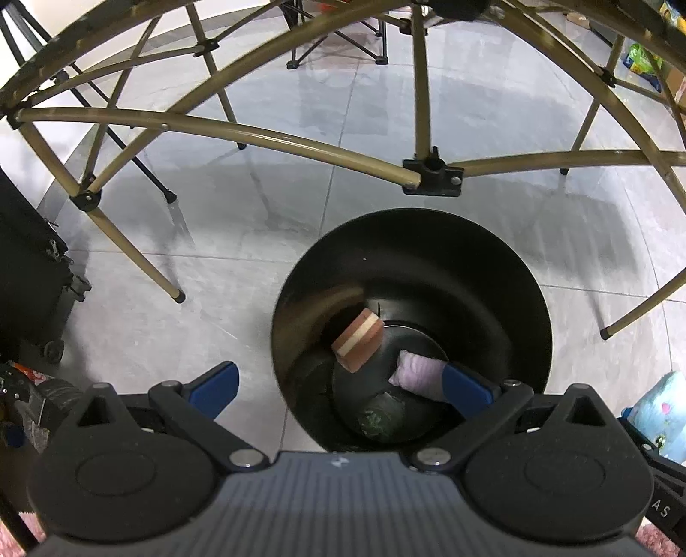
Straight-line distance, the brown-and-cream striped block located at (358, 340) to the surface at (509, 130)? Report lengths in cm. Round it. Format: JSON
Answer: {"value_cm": 71}
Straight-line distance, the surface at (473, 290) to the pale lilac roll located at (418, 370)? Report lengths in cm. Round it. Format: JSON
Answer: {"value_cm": 16}
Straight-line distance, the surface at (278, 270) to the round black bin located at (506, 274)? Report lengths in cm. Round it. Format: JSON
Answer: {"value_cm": 40}
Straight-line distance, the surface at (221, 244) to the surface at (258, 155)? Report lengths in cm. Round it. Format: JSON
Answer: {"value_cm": 26}
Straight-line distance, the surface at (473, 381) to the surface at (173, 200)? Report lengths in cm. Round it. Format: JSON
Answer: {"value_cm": 77}
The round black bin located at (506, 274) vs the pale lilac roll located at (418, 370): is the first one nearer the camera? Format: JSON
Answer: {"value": true}
